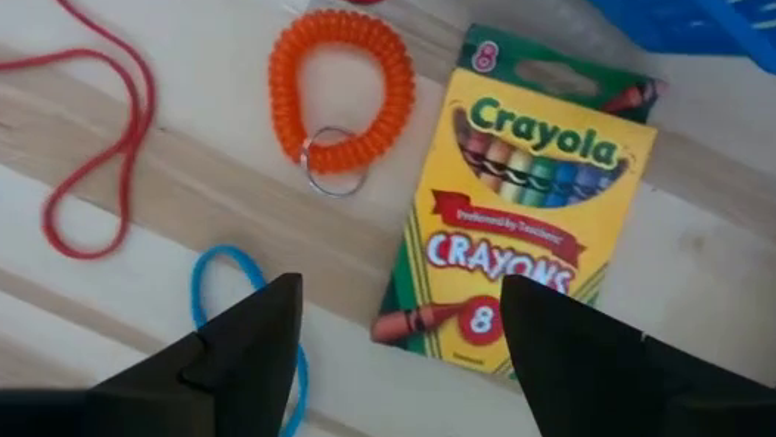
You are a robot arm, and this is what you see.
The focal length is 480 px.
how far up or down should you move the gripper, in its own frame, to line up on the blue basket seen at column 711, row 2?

6.2 centimeters up

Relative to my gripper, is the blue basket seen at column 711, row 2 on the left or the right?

right

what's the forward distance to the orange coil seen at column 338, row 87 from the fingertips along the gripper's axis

7.4 centimeters

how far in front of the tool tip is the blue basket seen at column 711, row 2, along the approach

2.5 centimeters

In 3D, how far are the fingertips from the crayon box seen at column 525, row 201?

7.3 centimeters

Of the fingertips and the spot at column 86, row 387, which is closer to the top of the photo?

the fingertips

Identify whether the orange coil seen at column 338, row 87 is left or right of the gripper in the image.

left

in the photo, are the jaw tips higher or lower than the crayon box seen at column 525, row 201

lower

